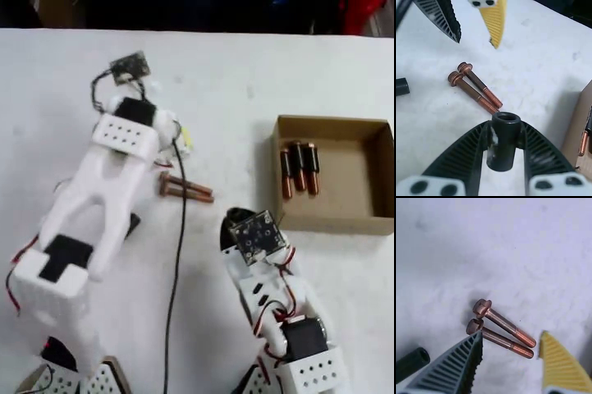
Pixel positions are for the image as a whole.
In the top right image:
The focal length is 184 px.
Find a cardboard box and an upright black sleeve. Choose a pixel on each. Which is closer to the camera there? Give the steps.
Cardboard box: pixel (590, 95), depth ≈ 21.6 cm
Upright black sleeve: pixel (503, 143), depth ≈ 12.2 cm
Comparison: 12.2 < 21.6
Answer: upright black sleeve
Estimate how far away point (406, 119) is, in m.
0.190
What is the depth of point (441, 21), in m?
0.170
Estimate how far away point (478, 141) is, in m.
0.107
